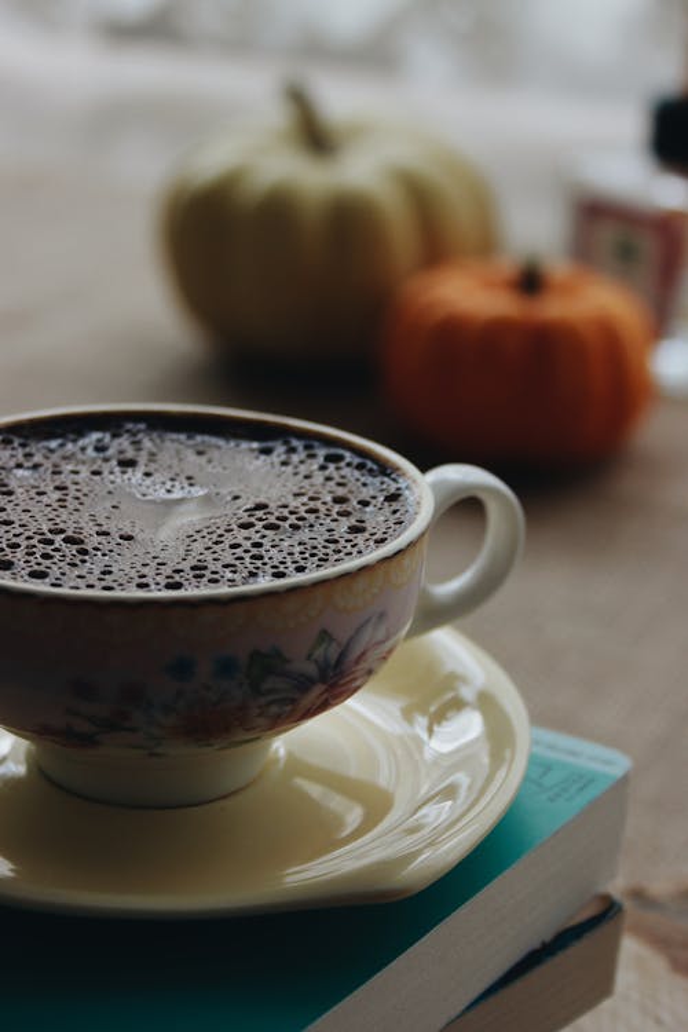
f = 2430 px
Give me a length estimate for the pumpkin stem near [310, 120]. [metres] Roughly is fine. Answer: Around 0.03 m.
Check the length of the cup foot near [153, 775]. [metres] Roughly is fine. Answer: Around 0.04 m.
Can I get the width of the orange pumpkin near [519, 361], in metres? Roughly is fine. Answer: Around 0.09 m.
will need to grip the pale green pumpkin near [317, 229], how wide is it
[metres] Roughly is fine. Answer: Around 0.11 m.
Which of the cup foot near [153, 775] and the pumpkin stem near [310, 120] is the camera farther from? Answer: The pumpkin stem.
